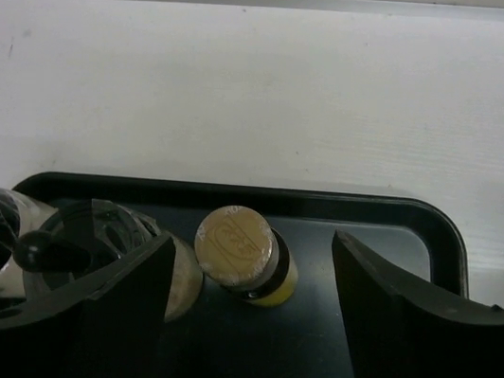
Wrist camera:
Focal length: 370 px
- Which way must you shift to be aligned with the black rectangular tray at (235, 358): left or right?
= left
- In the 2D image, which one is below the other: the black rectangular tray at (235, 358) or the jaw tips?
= the black rectangular tray at (235, 358)
